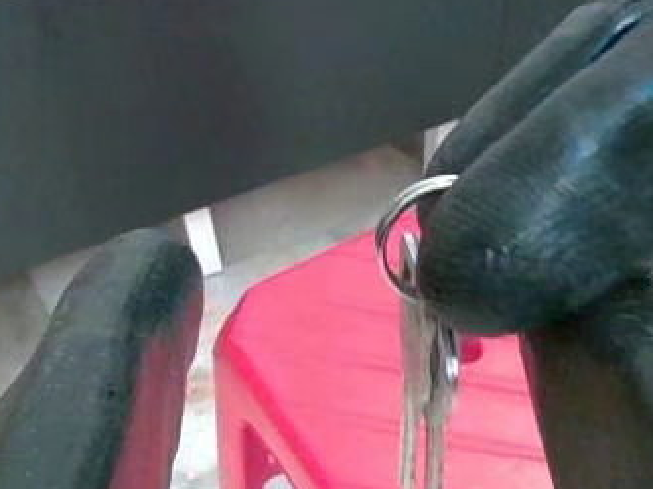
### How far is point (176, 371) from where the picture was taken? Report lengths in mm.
approx. 92 mm

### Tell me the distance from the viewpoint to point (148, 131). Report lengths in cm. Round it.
approx. 88 cm

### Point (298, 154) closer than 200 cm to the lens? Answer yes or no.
yes

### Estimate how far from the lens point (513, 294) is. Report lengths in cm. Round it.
approx. 8 cm

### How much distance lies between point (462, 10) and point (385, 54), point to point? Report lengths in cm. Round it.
approx. 11 cm

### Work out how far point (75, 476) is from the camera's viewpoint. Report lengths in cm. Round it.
approx. 6 cm

